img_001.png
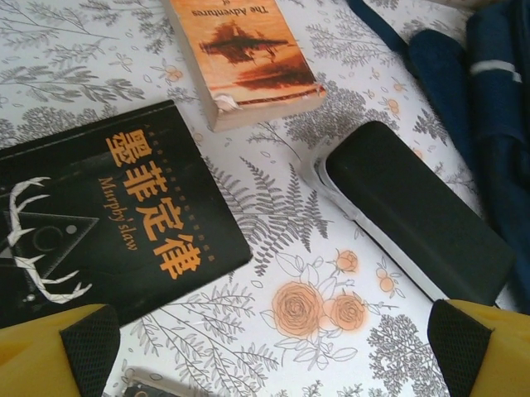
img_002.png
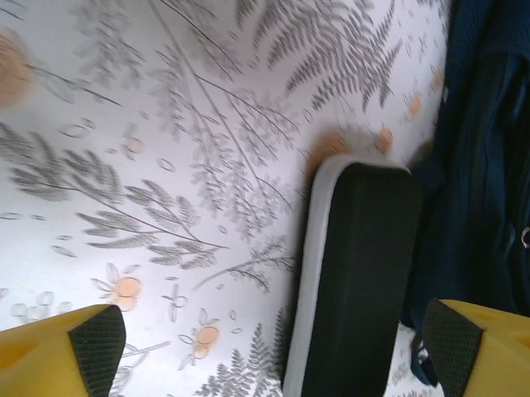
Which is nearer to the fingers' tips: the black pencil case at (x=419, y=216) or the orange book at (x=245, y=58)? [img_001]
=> black pencil case
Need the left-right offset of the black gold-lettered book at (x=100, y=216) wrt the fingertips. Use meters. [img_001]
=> left by 0.117
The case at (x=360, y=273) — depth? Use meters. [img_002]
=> 0.186
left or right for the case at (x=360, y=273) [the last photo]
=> right
